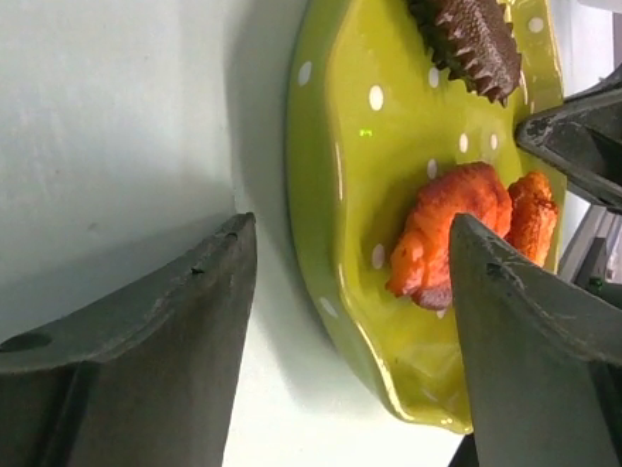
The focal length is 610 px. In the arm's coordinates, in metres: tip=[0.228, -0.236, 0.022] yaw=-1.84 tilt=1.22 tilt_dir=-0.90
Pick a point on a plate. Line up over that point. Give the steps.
Plate: at (386, 122)
Where the gripper would land: (338, 228)
Offset right in the picture ≈ 0.046 m
Offset up in the picture ≈ 0.027 m
Picture right, in the arm's axes = (cos(yaw), sin(yaw)) = (cos(-1.84), sin(-1.84)) = (-0.266, -0.964)
Picture up, in the arm's axes = (-sin(yaw), cos(yaw)) = (0.964, -0.266)
Move = offset right · picture right + offset up · picture up = 0.046 · (-0.266, -0.964) + 0.027 · (0.964, -0.266) = (0.014, -0.052) m
New position = tip + move = (0.228, -0.236) + (0.014, -0.052) = (0.242, -0.288) m
Length of the move = √(0.014² + (-0.052)²) = 0.054 m
Lined up to begin with (within 0.02 m)? 0.054 ≥ 0.02, so no
